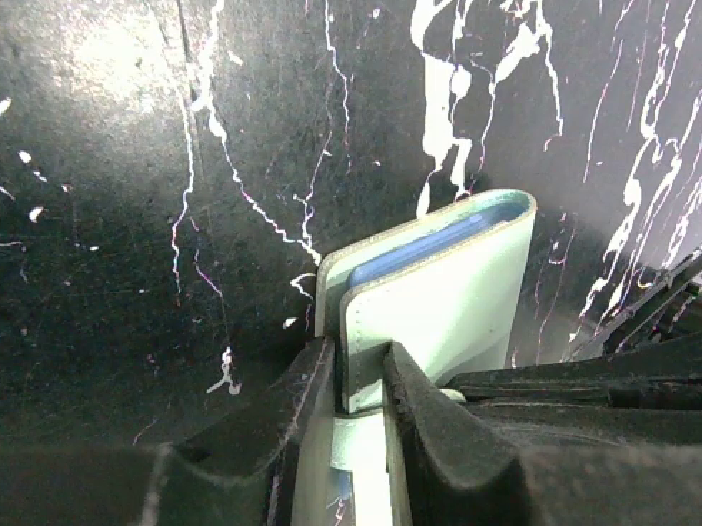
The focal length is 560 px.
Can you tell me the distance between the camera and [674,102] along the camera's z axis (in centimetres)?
24.4

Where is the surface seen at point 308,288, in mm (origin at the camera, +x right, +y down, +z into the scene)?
(-10, 6, 138)

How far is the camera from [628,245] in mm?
296

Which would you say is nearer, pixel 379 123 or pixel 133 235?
pixel 133 235

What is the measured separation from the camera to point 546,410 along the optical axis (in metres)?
0.149

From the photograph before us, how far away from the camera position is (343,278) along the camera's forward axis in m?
0.140

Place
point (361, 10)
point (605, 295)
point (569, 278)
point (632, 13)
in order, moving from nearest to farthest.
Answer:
point (361, 10) → point (632, 13) → point (569, 278) → point (605, 295)

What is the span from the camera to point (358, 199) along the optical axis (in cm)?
13.6

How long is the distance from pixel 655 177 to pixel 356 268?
20.8 centimetres

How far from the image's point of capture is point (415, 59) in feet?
0.417

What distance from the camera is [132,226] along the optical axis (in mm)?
99

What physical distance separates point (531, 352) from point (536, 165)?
11.6 centimetres

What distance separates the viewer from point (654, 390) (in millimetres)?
142

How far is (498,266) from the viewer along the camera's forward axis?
16.4cm

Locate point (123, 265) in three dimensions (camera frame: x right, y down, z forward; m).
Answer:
(-0.041, 0.000, 0.102)

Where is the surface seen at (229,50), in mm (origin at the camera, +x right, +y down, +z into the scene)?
(-21, -36, 96)

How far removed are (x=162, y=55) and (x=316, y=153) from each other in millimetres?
39

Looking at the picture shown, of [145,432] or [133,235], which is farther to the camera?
[145,432]

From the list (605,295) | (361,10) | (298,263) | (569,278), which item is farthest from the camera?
(605,295)

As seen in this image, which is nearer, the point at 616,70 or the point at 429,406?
the point at 429,406

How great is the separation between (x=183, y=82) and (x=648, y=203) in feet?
0.868

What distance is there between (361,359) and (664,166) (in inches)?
8.58

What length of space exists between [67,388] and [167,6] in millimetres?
70
